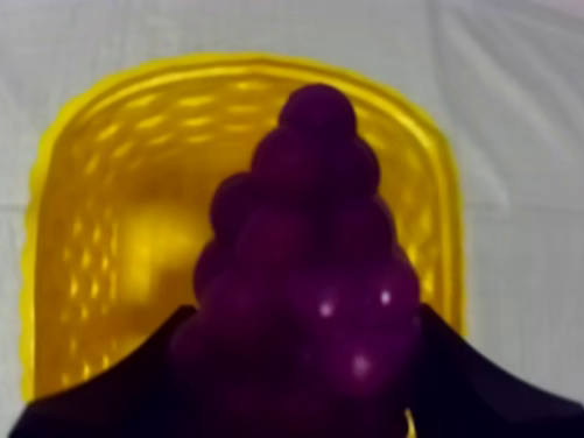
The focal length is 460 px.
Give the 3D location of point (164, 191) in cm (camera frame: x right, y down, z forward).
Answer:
(-7.4, -1.6, 25.7)

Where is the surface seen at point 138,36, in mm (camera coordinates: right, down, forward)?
(-106, -123, 278)

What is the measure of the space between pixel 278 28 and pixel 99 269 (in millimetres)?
198

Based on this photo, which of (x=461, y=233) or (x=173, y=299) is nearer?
(x=461, y=233)

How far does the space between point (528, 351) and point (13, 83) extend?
0.413m

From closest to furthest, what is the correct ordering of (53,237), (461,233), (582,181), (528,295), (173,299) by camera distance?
(53,237) < (461,233) < (173,299) < (528,295) < (582,181)

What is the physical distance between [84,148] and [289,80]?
94 millimetres

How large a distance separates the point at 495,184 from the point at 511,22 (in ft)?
0.517

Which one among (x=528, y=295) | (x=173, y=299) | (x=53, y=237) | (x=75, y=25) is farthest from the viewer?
(x=528, y=295)

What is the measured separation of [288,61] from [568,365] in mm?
308

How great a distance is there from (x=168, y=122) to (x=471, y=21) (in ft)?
0.870

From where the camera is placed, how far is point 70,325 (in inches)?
7.00

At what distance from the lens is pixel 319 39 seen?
0.301 metres

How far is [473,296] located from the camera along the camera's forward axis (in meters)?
0.289

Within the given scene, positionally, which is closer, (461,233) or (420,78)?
(461,233)

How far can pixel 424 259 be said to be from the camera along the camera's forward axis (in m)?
0.207

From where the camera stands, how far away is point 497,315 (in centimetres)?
29.1

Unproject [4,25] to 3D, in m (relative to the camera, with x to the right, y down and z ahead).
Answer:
(-0.214, -0.141, 0.262)

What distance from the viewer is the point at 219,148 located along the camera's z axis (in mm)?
252

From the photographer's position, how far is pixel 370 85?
0.190 m

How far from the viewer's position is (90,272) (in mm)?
204

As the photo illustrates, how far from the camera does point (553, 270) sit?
305 millimetres
